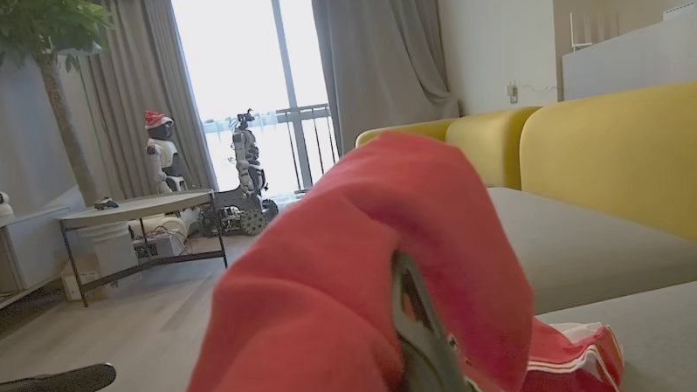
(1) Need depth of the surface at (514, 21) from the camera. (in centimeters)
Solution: 233.0 cm
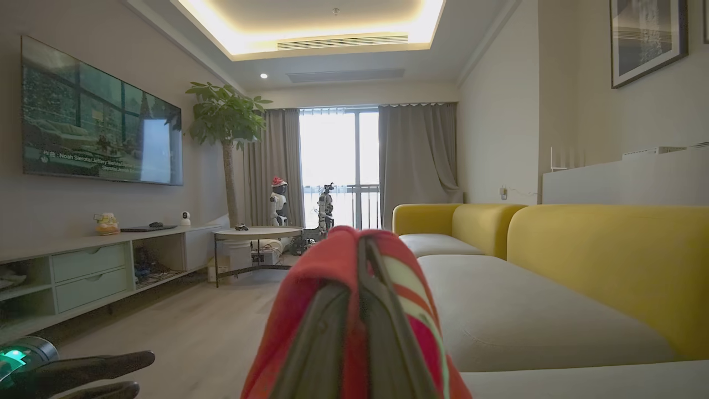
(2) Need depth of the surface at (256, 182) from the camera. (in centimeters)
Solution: 380.0 cm
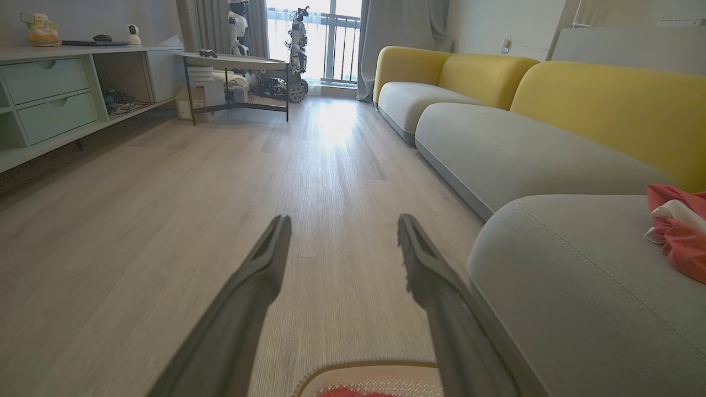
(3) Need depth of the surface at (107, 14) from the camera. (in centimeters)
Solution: 166.7 cm
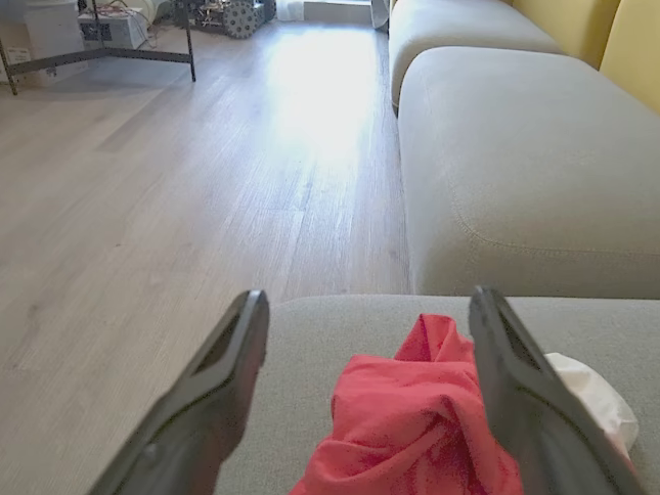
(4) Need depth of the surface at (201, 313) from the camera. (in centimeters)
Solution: 104.5 cm
